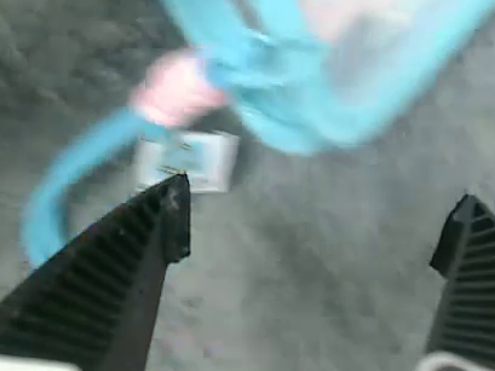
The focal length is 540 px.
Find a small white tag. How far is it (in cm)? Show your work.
Position in the image: (188, 161)
Edge pixels: (134, 161), (234, 163)
Apparent span = √((234 - 134)² + (163 - 161)²) = 100 px
Actual span ≈ 3.8 cm
Distance = focal length · actual span / apparent span = 540 · 3.8 / 100 = 20.5 cm
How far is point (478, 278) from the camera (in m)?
0.095
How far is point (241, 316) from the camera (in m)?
0.207
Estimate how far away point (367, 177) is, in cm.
22.3
